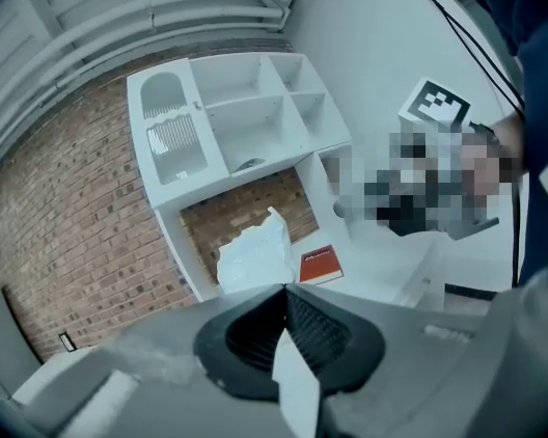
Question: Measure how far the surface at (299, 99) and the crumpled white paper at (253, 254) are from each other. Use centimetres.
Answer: 87 centimetres

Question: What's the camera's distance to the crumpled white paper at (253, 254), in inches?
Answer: 5 inches

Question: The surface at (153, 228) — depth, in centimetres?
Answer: 71 centimetres

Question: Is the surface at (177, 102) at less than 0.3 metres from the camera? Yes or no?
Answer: No

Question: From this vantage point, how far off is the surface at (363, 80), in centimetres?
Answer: 69 centimetres

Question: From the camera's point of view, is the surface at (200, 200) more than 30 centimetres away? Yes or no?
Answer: Yes

